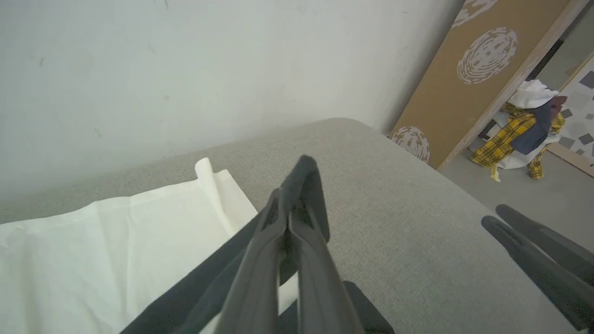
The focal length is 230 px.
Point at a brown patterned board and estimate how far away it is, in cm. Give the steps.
Pixel: (483, 74)
Opposite edges: (447, 34), (514, 89)
Apparent span = √((514 − 447)² + (89 − 34)²) = 87 px
Real span ≈ 28.2 cm
Distance from the camera = focal length × real span ÷ apparent span = 230 × 28.2 ÷ 87 = 74.6 cm
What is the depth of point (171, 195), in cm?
29.5
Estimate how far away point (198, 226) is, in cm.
26.7
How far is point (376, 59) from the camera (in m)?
0.72
